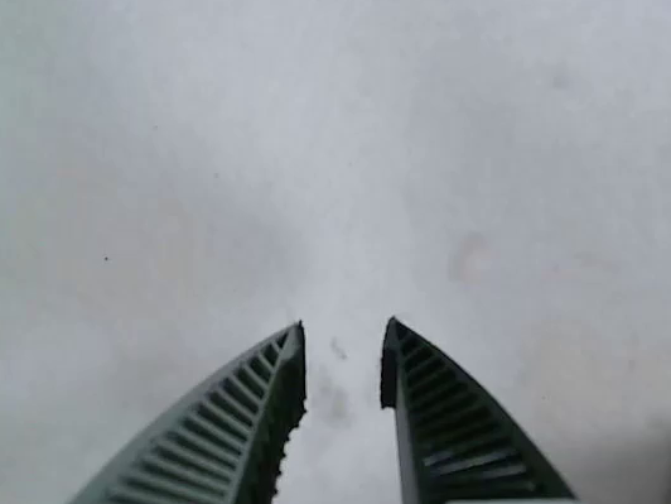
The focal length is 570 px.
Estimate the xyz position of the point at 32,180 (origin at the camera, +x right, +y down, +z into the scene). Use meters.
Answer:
(-0.087, -0.021, 0.164)

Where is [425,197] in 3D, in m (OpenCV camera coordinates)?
(0.027, -0.016, 0.174)

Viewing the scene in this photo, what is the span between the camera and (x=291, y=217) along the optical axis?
6.71 inches

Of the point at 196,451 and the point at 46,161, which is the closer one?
the point at 196,451

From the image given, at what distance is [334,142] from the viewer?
0.17 metres

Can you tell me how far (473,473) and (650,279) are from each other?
0.405 ft

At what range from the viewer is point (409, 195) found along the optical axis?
17.4cm

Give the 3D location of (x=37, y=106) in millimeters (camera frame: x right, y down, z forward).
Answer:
(-86, -42, 164)

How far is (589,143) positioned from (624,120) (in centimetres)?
1.4

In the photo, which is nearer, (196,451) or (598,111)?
(196,451)

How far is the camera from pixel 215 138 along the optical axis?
0.17 meters

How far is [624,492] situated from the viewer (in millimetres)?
179

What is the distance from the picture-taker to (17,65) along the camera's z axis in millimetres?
163

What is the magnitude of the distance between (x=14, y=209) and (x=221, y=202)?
0.192 ft

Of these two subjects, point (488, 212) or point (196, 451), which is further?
point (488, 212)

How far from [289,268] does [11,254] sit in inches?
3.12

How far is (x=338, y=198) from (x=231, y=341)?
5.3cm

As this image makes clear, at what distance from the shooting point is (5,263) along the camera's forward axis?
164mm

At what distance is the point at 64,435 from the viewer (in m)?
0.17

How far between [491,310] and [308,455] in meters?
0.07

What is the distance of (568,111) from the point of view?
17.8cm
